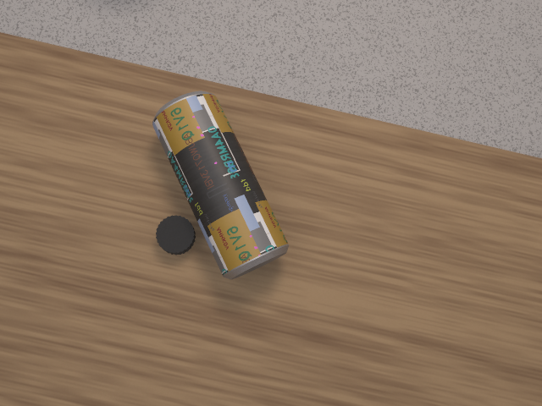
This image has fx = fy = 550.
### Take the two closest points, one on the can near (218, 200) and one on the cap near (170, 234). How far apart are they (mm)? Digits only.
7

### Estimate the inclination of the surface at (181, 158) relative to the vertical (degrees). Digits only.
46

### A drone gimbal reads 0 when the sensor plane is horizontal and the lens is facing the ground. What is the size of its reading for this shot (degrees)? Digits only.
12

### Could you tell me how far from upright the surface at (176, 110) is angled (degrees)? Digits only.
75

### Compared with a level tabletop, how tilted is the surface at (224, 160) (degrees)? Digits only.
20

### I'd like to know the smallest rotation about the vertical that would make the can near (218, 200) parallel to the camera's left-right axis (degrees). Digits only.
64

